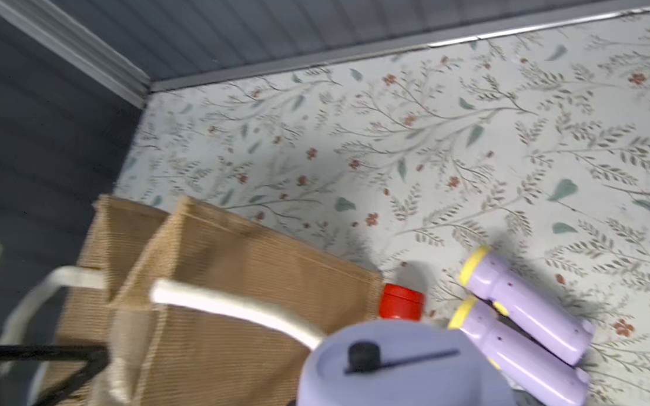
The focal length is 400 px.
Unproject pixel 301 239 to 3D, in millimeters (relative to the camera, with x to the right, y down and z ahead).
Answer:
(-26, 44, 529)

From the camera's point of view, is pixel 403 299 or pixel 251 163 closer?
pixel 403 299

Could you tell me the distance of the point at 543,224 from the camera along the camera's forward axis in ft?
1.24

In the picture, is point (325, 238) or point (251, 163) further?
point (251, 163)

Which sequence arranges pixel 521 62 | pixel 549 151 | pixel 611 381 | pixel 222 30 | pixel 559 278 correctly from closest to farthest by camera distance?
pixel 611 381, pixel 559 278, pixel 549 151, pixel 521 62, pixel 222 30

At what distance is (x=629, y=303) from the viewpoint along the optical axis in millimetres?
315

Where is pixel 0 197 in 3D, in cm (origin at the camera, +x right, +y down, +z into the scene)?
(-48.7, -0.9, 71.0)

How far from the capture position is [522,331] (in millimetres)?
343

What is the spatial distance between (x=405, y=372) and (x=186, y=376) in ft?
0.74

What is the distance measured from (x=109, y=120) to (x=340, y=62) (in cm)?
49.9

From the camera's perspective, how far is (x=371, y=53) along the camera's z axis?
589mm

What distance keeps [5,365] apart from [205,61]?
59.5cm

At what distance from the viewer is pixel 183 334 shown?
26.2 cm

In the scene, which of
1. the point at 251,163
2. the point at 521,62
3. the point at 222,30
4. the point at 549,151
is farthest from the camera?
the point at 222,30

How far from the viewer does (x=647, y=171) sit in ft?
1.12

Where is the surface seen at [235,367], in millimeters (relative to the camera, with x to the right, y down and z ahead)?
(-58, 106, 289)

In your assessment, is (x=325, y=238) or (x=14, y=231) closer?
(x=325, y=238)

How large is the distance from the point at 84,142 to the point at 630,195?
0.87 metres

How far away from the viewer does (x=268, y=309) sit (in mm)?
242

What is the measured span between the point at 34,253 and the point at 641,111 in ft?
2.92

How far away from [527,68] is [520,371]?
32.8 cm

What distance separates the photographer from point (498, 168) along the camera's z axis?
0.42 m

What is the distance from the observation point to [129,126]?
882 mm
